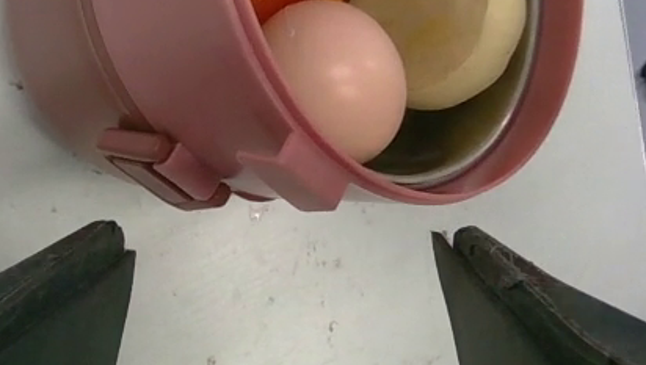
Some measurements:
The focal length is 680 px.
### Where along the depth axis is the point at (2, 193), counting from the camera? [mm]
261 mm

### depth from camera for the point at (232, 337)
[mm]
333 mm

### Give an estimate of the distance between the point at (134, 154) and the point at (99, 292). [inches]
2.1 in

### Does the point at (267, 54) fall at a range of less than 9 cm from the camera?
No

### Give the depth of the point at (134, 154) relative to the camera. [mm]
172 mm

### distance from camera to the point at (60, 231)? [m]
0.276 m

